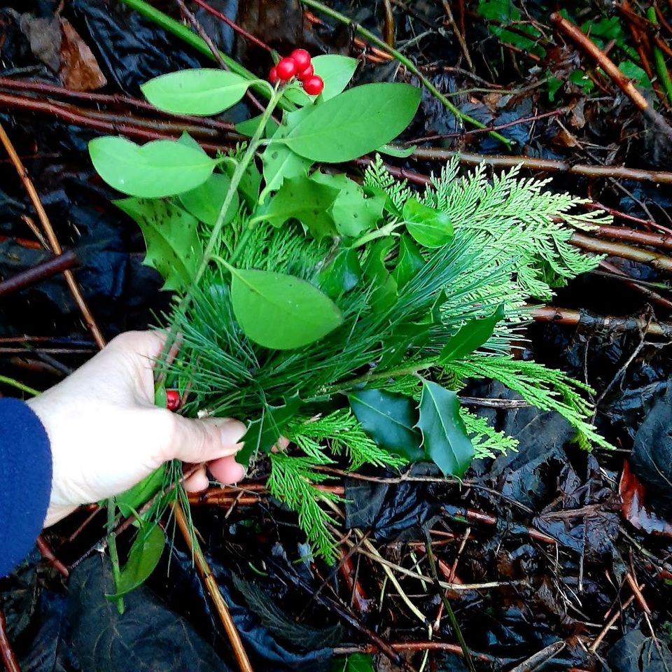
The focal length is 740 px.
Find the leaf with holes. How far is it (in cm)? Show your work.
Location: (150, 166)
Edges: (92, 160), (211, 173)
Span in the image = √((211 - 92)² + (173 - 160)²) = 120 px
Physical span ≈ 6.6 cm
Distance from the camera = focal length × physical span / span in the image = 740 × 6.6 / 120 = 40.7 cm
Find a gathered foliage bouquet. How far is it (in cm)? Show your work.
Location: (337, 285)
Edges: (98, 138), (606, 444)
Span in the image = √((606 - 98)² + (444 - 138)²) = 593 px
Physical span ≈ 35.7 cm
Distance from the camera = focal length × physical span / span in the image = 740 × 35.7 / 593 = 44.5 cm
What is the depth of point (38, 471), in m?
0.405
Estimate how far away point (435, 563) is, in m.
0.601
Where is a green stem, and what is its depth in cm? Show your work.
Location: (218, 227)
Edges: (159, 381), (274, 92)
Span in the image = √((274 - 159)² + (381 - 92)²) = 311 px
Physical span ≈ 17.9 cm
Distance from the camera = focal length × physical span / span in the image = 740 × 17.9 / 311 = 42.6 cm
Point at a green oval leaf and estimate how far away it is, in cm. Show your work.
Location: (354, 122)
Edges: (290, 148), (418, 95)
Span in the image = √((418 - 290)² + (148 - 95)²) = 139 px
Physical span ≈ 7.9 cm
Distance from the camera = focal length × physical span / span in the image = 740 × 7.9 / 139 = 42.1 cm
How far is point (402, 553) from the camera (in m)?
0.604
